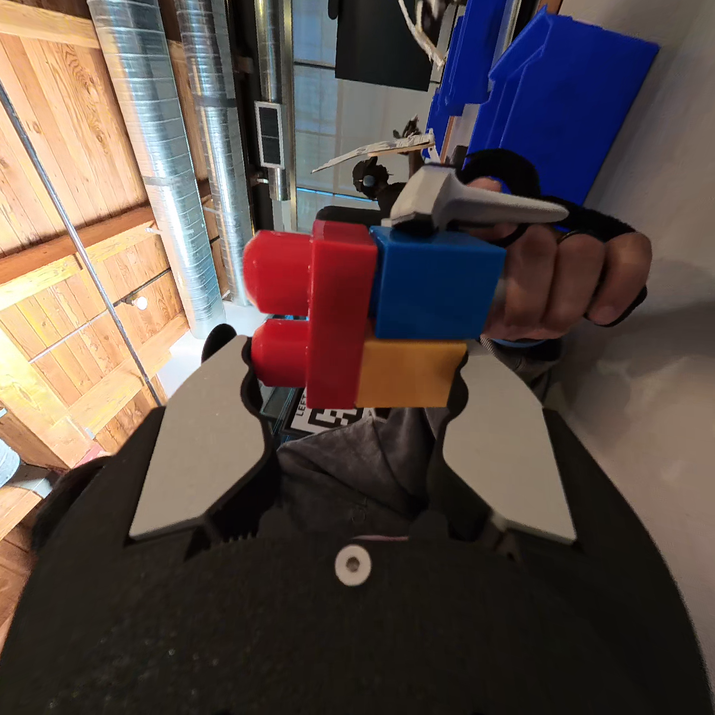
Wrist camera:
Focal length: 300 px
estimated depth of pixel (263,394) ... 355.9 cm
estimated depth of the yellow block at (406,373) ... 11.2 cm
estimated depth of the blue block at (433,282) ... 9.5 cm
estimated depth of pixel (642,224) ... 22.9 cm
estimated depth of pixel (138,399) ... 337.0 cm
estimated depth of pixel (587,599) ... 4.9 cm
